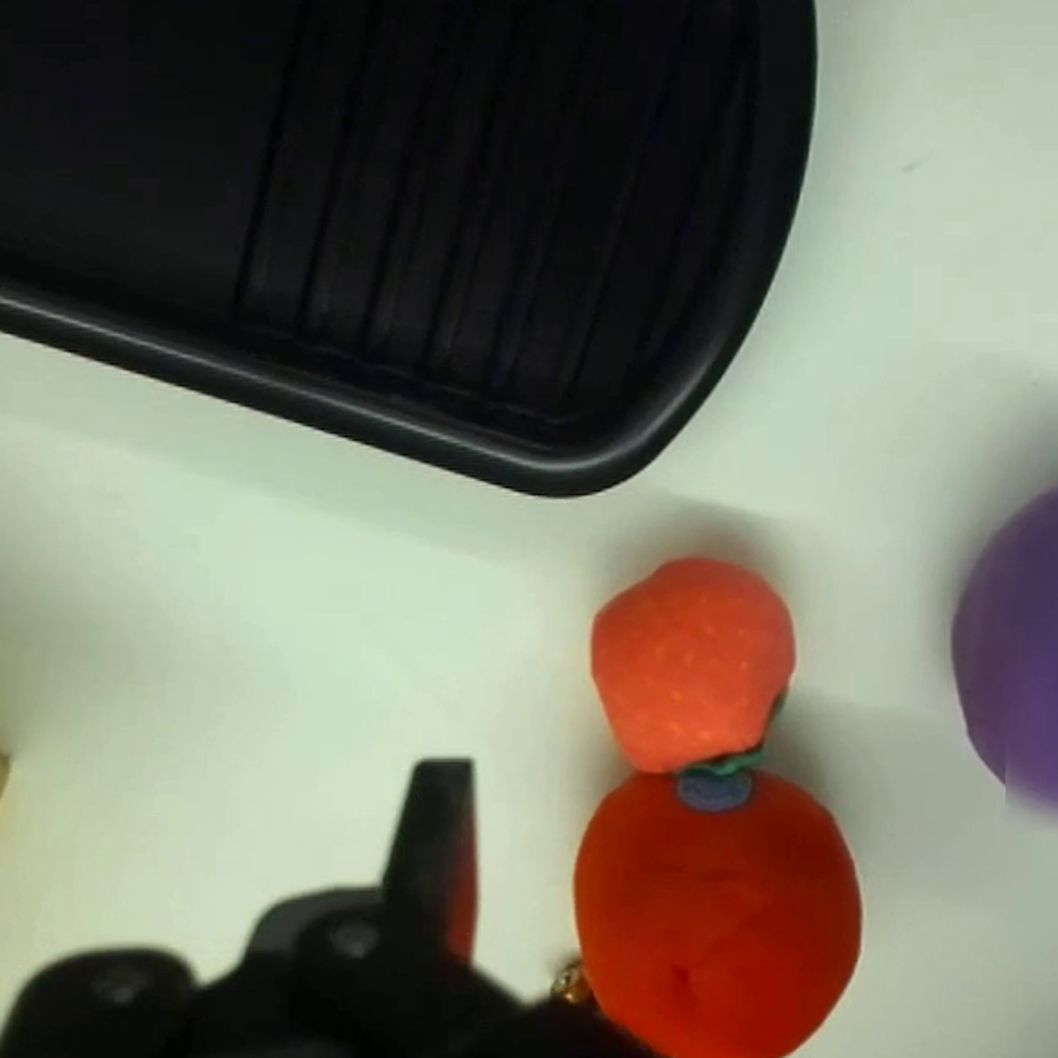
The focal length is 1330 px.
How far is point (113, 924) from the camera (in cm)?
42.6
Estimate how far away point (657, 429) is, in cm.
34.2
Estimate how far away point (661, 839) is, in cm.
34.4
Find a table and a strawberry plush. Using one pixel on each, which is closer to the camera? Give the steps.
Table: at (222, 610), depth ≈ 39.2 cm
Strawberry plush: at (694, 661), depth ≈ 34.1 cm
Depths: 34.1 < 39.2
Answer: strawberry plush
